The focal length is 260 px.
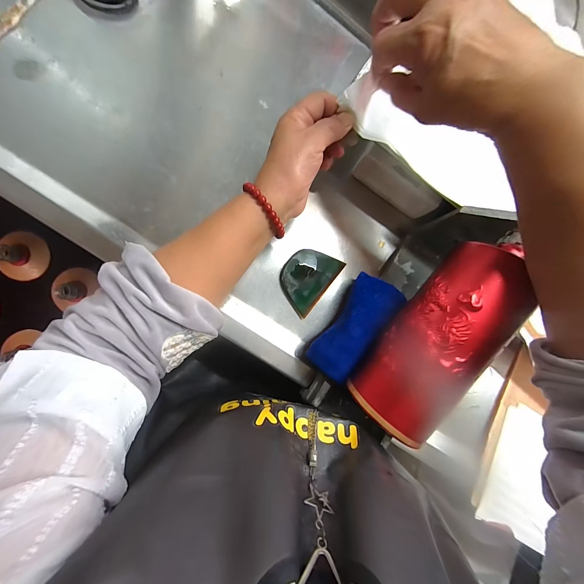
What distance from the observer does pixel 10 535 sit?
0.12 meters

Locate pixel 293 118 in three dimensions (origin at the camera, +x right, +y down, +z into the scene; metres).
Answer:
(0.001, -0.161, 0.244)

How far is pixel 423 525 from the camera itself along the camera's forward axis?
161 mm

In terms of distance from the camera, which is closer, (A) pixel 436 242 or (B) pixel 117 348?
(B) pixel 117 348

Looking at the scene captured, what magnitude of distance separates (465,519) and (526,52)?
0.46 metres

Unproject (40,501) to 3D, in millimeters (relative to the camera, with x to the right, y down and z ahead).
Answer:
(-124, 103, 129)

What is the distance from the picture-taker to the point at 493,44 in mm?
155

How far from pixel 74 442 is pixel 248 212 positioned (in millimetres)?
200

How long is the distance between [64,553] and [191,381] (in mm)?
295

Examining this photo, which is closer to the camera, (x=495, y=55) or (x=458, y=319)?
(x=495, y=55)

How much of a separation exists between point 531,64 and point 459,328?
16.9cm

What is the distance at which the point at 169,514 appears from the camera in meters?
0.14

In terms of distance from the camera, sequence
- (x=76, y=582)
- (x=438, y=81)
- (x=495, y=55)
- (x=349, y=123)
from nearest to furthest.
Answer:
(x=76, y=582) < (x=495, y=55) < (x=438, y=81) < (x=349, y=123)

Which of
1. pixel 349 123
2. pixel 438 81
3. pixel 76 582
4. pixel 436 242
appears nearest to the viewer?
pixel 76 582

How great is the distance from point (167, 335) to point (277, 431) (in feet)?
0.39

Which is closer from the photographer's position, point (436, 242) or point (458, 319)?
point (458, 319)

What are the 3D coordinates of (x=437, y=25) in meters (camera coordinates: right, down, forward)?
(0.089, -0.163, 0.160)

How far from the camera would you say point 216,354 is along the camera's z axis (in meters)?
0.45

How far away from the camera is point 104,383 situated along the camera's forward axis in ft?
0.62

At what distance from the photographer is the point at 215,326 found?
0.26 m

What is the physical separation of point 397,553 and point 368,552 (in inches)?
0.67

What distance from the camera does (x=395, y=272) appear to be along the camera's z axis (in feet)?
1.09

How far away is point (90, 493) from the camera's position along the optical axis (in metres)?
0.15
